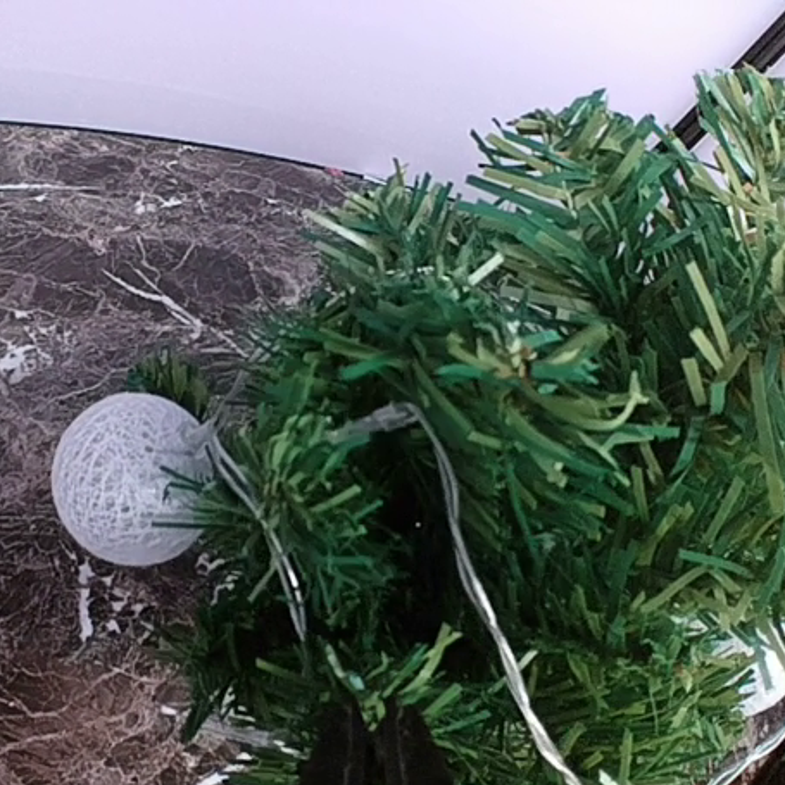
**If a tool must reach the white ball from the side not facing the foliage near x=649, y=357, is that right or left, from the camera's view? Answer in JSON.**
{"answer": "left"}

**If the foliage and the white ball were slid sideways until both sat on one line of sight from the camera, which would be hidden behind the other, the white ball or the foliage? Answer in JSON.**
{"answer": "the white ball"}

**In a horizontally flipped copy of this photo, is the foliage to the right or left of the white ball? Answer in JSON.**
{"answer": "left"}

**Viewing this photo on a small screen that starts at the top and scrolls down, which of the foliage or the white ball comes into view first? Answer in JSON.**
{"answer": "the foliage"}

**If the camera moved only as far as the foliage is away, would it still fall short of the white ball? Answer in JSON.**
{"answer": "yes"}

